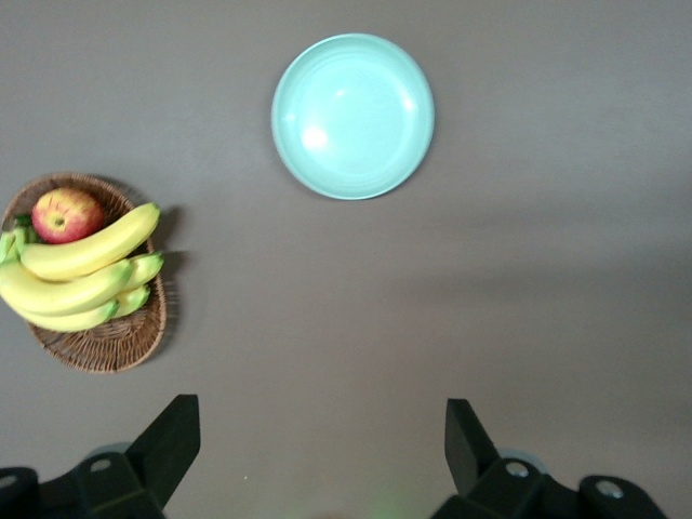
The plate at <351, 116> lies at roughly 0.538 metres from the camera.
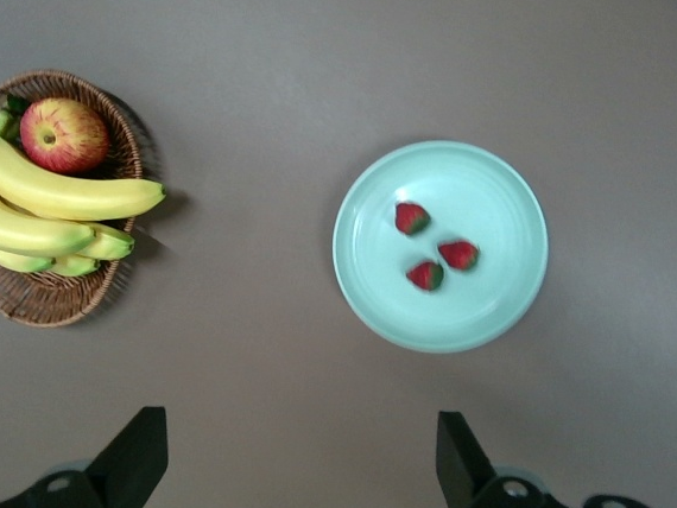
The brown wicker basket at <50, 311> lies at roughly 0.512 metres from the camera.
